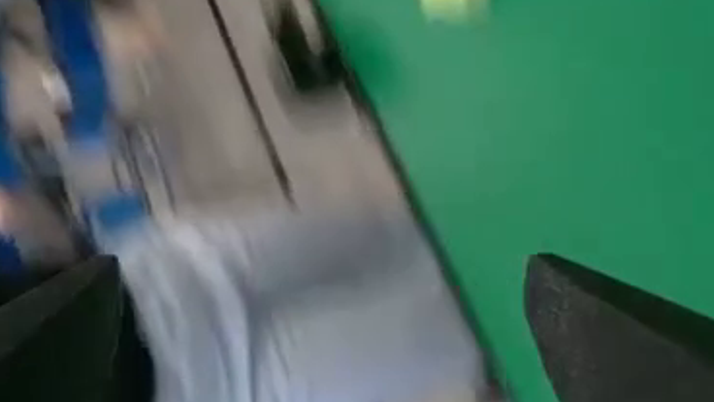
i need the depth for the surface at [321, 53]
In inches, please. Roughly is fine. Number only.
16
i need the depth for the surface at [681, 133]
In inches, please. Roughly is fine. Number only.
10
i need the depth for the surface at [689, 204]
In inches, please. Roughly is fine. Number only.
10
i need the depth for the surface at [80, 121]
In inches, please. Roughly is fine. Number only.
81
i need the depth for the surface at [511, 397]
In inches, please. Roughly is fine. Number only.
14
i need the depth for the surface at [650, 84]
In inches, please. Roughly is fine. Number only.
10
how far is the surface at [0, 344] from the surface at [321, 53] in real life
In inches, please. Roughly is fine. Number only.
14
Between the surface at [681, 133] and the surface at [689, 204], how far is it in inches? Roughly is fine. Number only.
1
